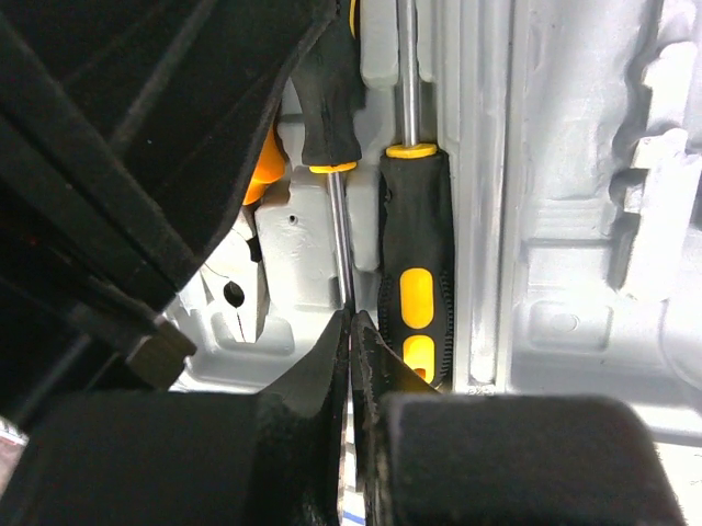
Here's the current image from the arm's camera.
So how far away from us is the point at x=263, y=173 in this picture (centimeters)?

around 12.6 cm

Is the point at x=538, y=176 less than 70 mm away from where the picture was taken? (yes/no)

no

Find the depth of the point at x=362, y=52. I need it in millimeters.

around 111 mm

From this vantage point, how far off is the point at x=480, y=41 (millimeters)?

around 102 mm

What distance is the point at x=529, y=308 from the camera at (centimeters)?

around 14.1 cm

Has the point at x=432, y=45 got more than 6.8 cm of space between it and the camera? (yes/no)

yes

